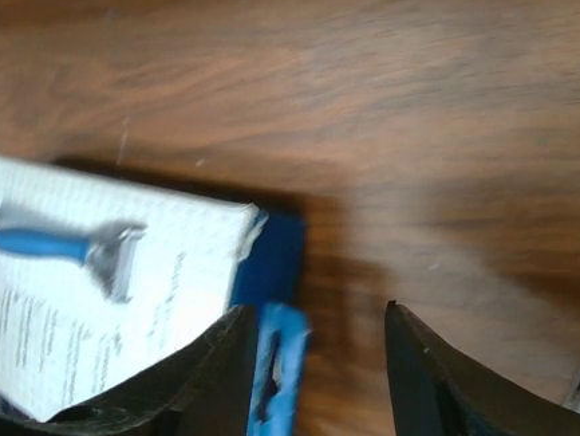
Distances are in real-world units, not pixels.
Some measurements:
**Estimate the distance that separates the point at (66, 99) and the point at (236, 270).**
approximately 0.168 metres

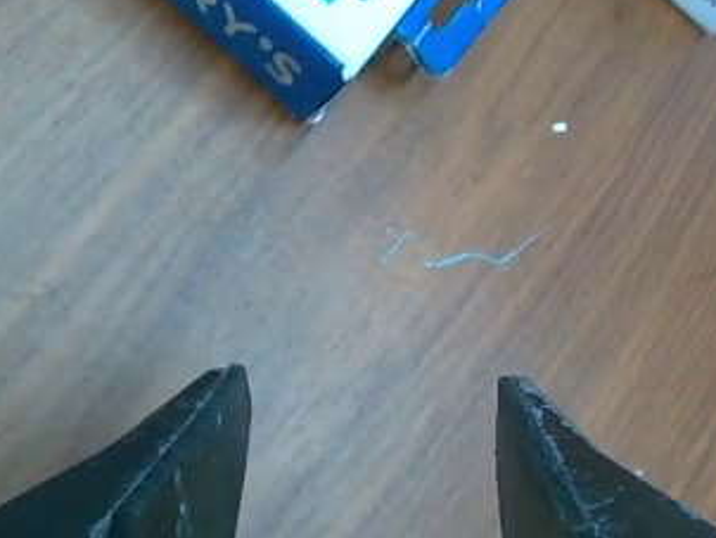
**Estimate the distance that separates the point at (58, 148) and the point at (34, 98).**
approximately 0.013 metres

